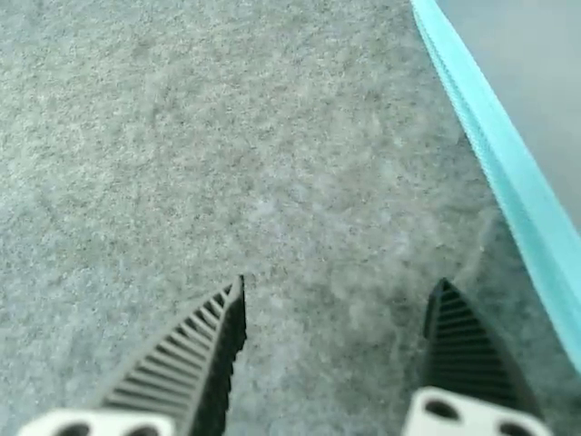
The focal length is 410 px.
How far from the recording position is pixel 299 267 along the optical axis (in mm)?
167

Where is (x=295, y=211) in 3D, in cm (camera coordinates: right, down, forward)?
(0.3, -0.4, 17.5)

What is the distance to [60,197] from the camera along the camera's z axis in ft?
0.695

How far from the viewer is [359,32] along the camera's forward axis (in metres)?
0.196

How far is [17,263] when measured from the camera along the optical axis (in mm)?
206

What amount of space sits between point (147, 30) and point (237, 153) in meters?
0.104

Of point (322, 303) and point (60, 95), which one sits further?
point (60, 95)

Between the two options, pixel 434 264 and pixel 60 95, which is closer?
pixel 434 264

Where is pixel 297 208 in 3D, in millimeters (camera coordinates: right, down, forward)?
(4, -5, 175)

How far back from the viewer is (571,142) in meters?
0.155

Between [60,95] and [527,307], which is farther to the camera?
[60,95]

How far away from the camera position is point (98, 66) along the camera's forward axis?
235 millimetres

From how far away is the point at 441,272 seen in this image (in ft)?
0.509

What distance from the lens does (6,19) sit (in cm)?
27.6

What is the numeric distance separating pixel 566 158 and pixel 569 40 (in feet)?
0.176

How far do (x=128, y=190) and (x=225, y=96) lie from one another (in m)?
0.067

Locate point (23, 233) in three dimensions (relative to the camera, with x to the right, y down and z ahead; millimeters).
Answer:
(-136, 7, 211)

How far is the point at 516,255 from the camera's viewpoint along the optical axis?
0.151 meters

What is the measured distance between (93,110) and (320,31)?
0.422 feet

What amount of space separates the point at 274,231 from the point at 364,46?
9.7cm

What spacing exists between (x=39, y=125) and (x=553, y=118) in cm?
25.5
